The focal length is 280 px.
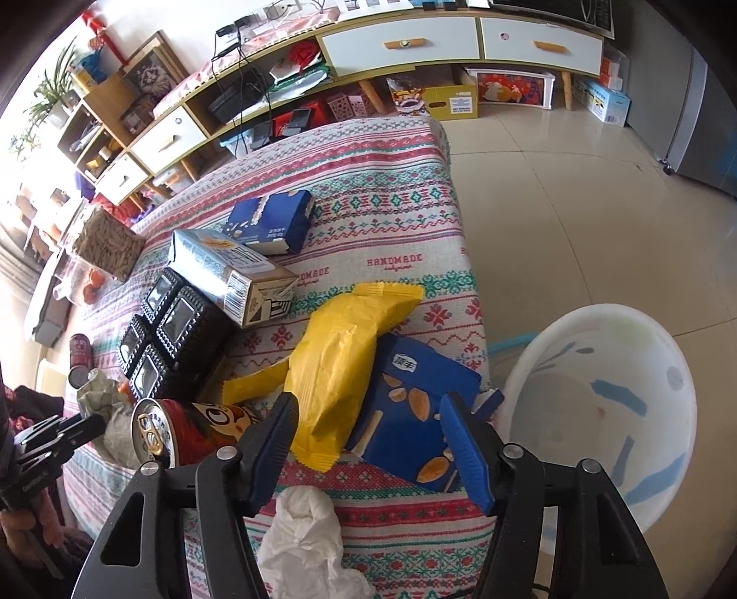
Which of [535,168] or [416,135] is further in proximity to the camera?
[535,168]

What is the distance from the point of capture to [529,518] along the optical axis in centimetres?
4.7

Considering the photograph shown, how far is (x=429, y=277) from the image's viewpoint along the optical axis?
0.637 ft

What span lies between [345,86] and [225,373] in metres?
1.037

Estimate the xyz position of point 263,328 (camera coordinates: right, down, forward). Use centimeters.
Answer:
(-8.3, 0.3, 20.9)

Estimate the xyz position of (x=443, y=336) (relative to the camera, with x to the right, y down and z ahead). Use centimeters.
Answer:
(4.6, 0.8, 17.6)

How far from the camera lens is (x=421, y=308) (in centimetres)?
18.7

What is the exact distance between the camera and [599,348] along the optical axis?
20.0cm

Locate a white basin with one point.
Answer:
[613, 414]

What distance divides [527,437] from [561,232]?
1.523 feet

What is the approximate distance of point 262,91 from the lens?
0.718 metres

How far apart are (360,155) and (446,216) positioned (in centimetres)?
12.2

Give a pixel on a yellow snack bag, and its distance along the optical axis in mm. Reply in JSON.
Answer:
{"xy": [341, 365], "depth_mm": 136}

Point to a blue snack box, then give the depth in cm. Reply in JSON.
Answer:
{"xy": [414, 409], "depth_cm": 14.3}

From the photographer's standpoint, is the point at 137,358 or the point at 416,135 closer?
the point at 137,358

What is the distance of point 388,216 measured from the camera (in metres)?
0.222

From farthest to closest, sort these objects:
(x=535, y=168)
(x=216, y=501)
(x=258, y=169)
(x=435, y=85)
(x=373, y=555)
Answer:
1. (x=435, y=85)
2. (x=535, y=168)
3. (x=258, y=169)
4. (x=373, y=555)
5. (x=216, y=501)

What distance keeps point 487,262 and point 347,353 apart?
0.477m

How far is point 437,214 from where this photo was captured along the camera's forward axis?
213 mm

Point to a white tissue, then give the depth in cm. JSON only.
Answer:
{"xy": [304, 538], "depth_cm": 12.0}

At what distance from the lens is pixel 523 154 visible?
0.609 meters
